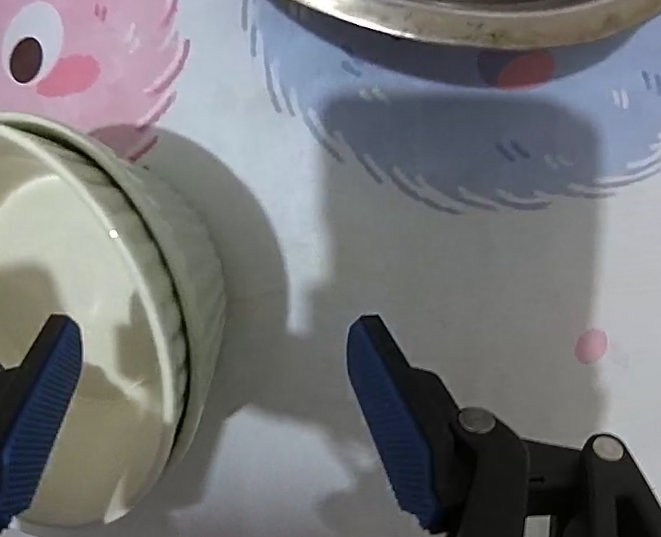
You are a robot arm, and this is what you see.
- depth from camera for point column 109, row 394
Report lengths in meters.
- 0.155 meters
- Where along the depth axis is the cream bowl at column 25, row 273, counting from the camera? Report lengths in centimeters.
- 14.8 centimeters
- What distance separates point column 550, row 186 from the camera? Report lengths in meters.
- 0.147 meters
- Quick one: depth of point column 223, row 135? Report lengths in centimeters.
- 15.4 centimeters
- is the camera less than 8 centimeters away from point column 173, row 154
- No
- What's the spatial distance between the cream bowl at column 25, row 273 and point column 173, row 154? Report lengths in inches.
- 2.7 inches
